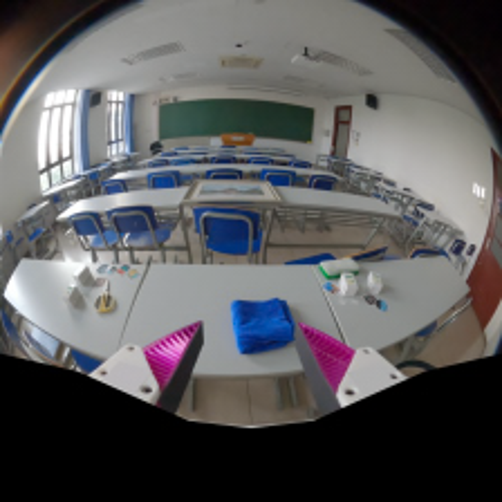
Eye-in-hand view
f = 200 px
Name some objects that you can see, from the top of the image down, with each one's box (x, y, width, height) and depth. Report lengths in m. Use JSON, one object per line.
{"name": "green chalkboard", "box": [159, 99, 155, 42], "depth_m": 5.542}
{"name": "blue chair", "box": [206, 168, 36, 11], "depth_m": 1.822}
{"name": "blue chair", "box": [260, 168, 36, 18], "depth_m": 1.998}
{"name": "blue chair", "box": [148, 170, 34, 18], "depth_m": 1.880}
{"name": "blue chair", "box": [101, 179, 27, 16], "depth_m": 1.708}
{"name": "framed picture", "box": [184, 179, 96, 25], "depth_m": 1.349}
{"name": "blue chair", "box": [108, 206, 65, 58], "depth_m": 1.155}
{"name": "blue chair", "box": [193, 206, 69, 58], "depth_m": 1.137}
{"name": "blue chair", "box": [69, 213, 50, 49], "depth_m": 1.013}
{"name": "blue chair", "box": [345, 247, 43, 15], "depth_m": 0.834}
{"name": "blue chair", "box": [285, 253, 51, 11], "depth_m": 1.329}
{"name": "blue folded towel", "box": [231, 298, 63, 56], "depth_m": 0.451}

